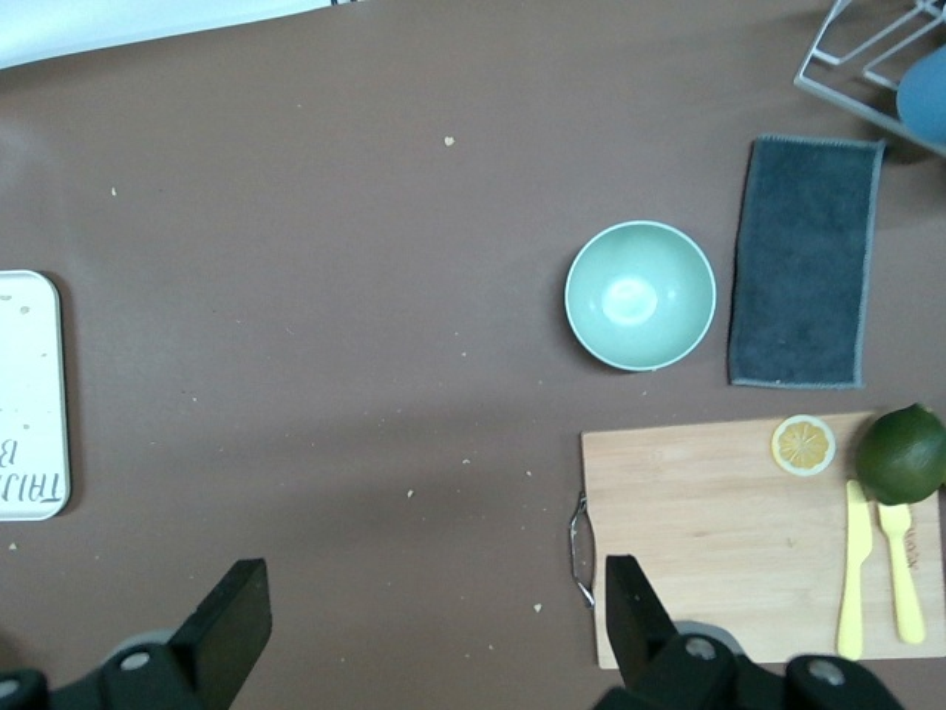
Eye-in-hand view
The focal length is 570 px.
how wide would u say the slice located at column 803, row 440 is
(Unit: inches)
2.3 in

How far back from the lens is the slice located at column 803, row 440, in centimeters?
53.7 cm

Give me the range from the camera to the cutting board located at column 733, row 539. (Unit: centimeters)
54.4 cm

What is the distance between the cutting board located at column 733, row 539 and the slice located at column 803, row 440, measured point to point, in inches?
4.5 in

